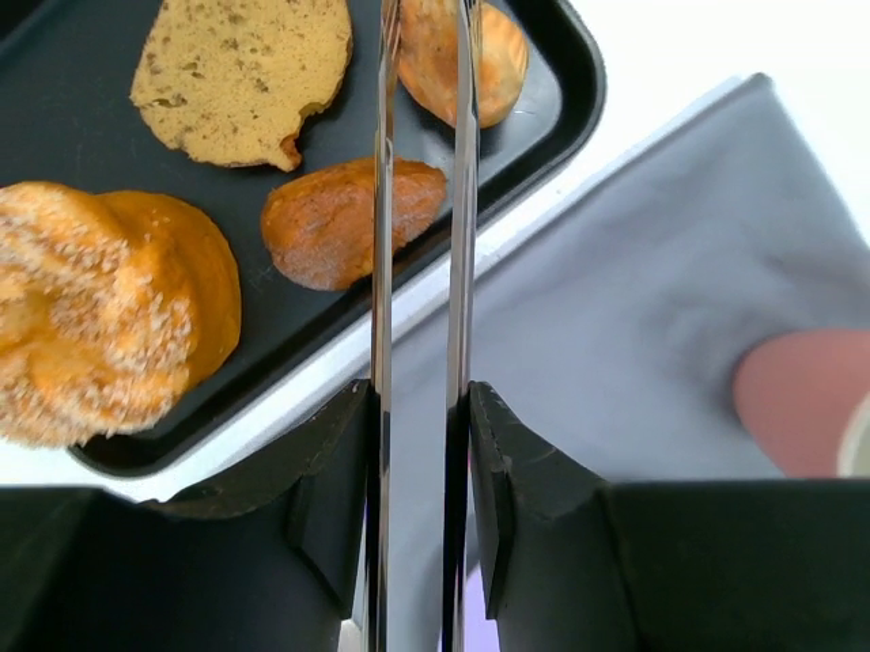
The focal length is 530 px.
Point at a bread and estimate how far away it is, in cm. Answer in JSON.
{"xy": [123, 299], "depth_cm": 20.8}
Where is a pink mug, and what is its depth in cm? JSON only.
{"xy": [802, 386], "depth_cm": 22.6}
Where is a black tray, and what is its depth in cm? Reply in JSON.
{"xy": [74, 129], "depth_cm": 28.0}
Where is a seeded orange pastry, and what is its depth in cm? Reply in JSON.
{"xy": [427, 50], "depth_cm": 21.2}
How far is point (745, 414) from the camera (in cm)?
27.8
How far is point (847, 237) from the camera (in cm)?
26.6
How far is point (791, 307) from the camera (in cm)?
27.8
